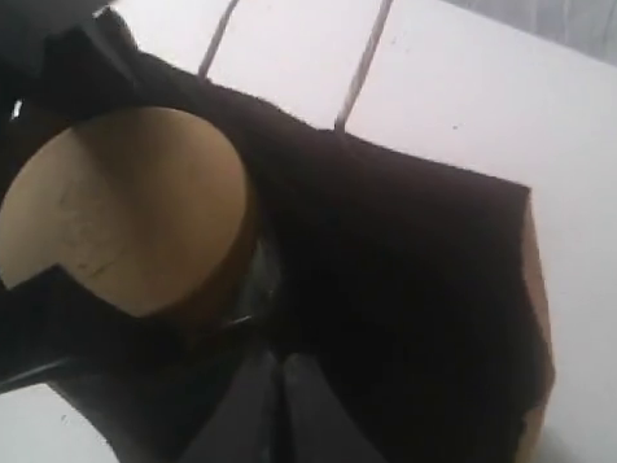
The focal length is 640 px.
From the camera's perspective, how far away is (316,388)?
0.329 ft

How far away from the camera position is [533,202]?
0.50 meters

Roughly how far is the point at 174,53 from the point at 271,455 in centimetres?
66.6

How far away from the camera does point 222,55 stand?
0.68 m

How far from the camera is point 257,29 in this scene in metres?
0.69

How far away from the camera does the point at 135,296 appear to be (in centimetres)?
18.6

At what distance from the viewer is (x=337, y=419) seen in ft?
0.30

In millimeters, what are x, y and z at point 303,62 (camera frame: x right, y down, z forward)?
(-5, -170, 644)

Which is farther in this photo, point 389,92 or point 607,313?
point 389,92

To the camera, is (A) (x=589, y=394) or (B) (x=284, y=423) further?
(A) (x=589, y=394)

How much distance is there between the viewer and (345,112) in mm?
589

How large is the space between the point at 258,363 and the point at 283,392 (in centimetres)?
1.1

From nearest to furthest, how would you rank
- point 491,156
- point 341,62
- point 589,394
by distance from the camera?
1. point 589,394
2. point 491,156
3. point 341,62

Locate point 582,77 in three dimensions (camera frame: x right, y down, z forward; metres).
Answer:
(0.234, -0.132, 0.564)

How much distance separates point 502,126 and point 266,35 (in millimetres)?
274

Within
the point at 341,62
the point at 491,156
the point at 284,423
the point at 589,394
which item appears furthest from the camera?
the point at 341,62

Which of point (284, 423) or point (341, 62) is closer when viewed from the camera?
point (284, 423)

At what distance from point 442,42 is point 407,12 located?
0.06 meters

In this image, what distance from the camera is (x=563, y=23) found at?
0.61 metres

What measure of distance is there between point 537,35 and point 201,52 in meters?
0.34

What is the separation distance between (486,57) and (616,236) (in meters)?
0.21

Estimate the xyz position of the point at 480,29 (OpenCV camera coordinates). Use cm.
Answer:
(16.3, -19.2, 62.0)

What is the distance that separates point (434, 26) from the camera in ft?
2.08
